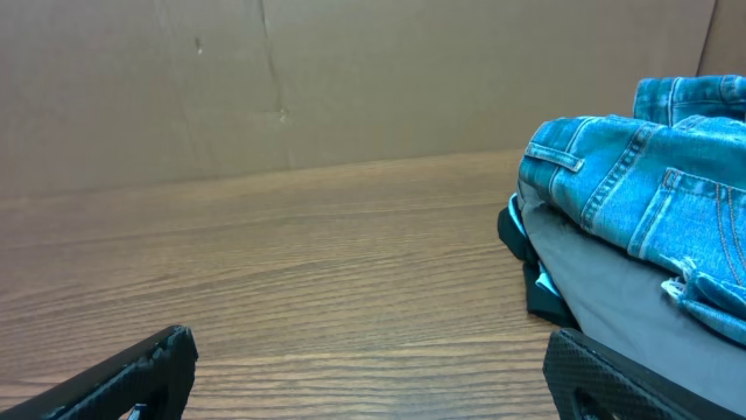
the black garment at column 539, row 292 L-R distance from jaws (cm; positive means right) ... +14.3
the grey trousers at column 618, row 310 side-to-side offset from the gripper axis (cm; count right as positive) ... +17.7
fingertips to the black garment at column 539, row 292 along approach axis (cm) ... 19.1
fingers to the jeans at column 641, row 176 forward along the gripper's axis (cm) ... 20.0
fingertip-to-jeans at column 641, row 176 lateral offset (cm; use signs: + is right) ... +20.6
the grey trousers at column 618, row 310 offset from the jaw tips along pointing direction (cm) ... 14.3
